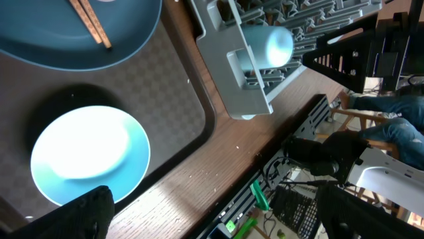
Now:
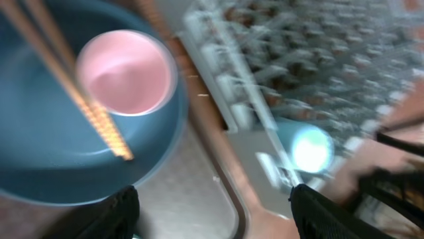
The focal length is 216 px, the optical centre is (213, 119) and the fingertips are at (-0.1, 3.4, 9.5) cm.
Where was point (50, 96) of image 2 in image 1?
out of view
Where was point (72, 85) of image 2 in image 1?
out of view
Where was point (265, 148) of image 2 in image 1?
[233, 45]
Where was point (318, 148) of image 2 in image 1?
[286, 46]
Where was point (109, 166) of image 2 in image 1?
[90, 52]
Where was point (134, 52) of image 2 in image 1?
out of view
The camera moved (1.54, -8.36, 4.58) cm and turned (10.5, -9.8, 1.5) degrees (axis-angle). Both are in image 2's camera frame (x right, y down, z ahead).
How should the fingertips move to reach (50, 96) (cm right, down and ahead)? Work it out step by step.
In image 1: out of view, so can't triangulate
Depth by eye: about 23.3 cm
Right of the camera: about -17.9 cm
Down from the camera: about -2.5 cm
From the fingertips = (right, down, depth) - fingertips = (-17.9, -2.5, 23.3) - (-0.1, 3.4, 9.5) = (-17.8, -5.9, 13.8) cm
Between the fingers? no
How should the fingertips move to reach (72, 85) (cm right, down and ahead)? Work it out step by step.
In image 1: out of view, so can't triangulate
Depth by eye: about 21.9 cm
Right of the camera: about -14.5 cm
Down from the camera: about -3.5 cm
From the fingertips = (right, down, depth) - fingertips = (-14.5, -3.5, 21.9) - (-0.1, 3.4, 9.5) = (-14.4, -6.9, 12.4) cm
Between the fingers? no
